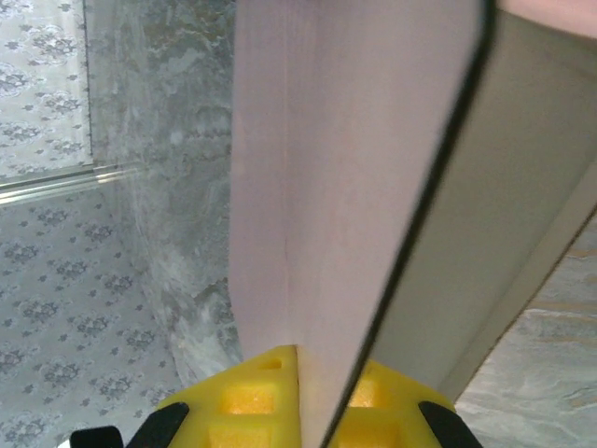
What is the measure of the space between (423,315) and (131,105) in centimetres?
39.0

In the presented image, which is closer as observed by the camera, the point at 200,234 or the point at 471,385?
the point at 471,385

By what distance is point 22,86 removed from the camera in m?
0.526

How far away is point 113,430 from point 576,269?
286 mm

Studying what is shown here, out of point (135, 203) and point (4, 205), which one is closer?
point (135, 203)

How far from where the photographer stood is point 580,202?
10.2 cm

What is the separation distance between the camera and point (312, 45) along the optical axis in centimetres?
15.3

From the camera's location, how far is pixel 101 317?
2.172 ft

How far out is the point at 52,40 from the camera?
1.602 feet

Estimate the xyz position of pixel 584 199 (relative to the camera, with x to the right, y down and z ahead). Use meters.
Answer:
(0.080, -0.007, 0.101)

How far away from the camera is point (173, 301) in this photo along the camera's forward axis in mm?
512

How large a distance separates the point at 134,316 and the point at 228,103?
0.580 meters

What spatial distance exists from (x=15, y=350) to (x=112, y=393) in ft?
0.556

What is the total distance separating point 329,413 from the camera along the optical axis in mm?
60

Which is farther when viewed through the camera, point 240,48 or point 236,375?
point 240,48

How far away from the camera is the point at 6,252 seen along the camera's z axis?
2.123 ft

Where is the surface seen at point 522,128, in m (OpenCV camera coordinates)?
(0.065, -0.028, 0.105)
